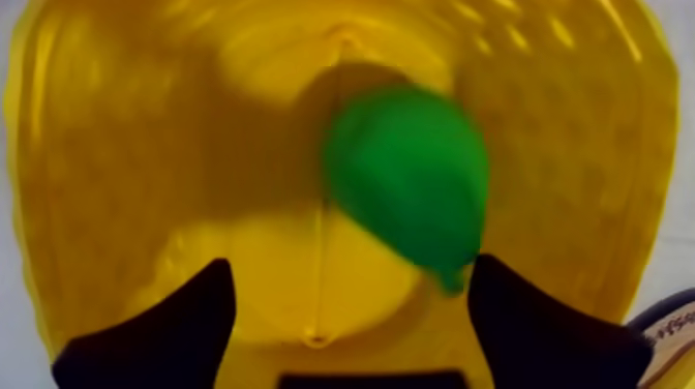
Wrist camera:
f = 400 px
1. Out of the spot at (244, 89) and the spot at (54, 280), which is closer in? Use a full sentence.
The spot at (244, 89) and the spot at (54, 280) differ in depth, and the closer of them is the spot at (54, 280).
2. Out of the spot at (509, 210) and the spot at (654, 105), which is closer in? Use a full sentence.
The spot at (509, 210) and the spot at (654, 105) differ in depth, and the closer of them is the spot at (654, 105).
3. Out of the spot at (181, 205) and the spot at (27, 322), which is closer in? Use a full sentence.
The spot at (181, 205) and the spot at (27, 322) differ in depth, and the closer of them is the spot at (181, 205).
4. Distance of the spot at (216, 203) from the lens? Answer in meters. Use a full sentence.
The spot at (216, 203) is at a depth of 0.191 metres.
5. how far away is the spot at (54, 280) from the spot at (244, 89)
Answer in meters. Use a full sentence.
distance from the spot at (244, 89) to the spot at (54, 280) is roughly 0.117 metres
